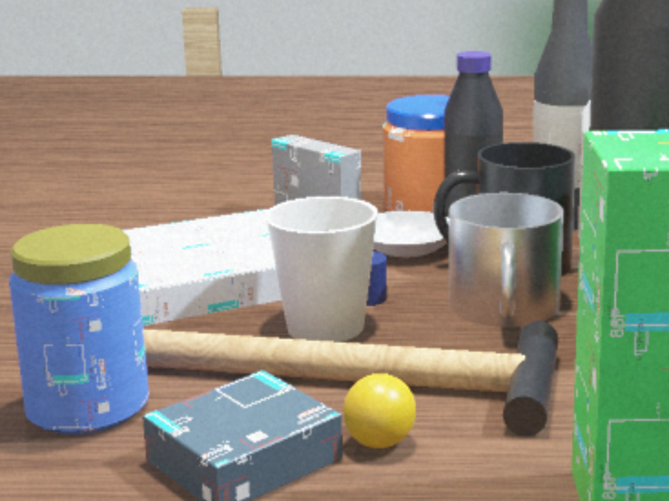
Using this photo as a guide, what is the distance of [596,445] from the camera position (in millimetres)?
565

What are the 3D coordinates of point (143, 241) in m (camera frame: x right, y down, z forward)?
(-0.154, -0.008, 0.951)

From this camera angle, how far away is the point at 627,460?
0.567 metres

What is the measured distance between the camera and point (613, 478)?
0.571 meters

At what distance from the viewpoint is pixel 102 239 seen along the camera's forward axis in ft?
2.324

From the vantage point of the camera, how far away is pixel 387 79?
164.3cm

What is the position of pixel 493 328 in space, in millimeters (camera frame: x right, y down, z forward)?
(116, 57, 833)

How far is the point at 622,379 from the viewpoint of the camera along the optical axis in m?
0.552

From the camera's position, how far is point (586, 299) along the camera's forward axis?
1.920 feet

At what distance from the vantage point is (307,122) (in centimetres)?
141.5

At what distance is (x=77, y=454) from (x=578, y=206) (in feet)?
1.682

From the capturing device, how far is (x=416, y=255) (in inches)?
37.98

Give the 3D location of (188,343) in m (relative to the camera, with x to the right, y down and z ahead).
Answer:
(-0.095, 0.061, 0.778)
